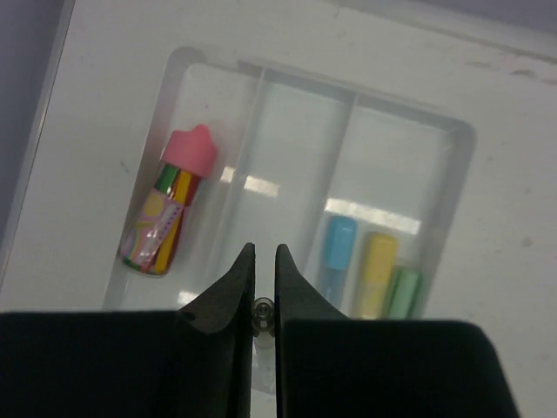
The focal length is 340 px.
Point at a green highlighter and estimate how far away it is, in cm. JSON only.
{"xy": [406, 278], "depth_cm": 29.1}
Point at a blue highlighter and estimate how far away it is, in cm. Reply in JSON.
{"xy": [341, 230], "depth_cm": 29.5}
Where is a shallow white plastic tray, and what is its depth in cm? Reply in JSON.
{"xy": [312, 148], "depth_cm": 31.0}
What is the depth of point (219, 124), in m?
0.31
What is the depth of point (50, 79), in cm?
32.7
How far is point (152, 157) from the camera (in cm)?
29.5
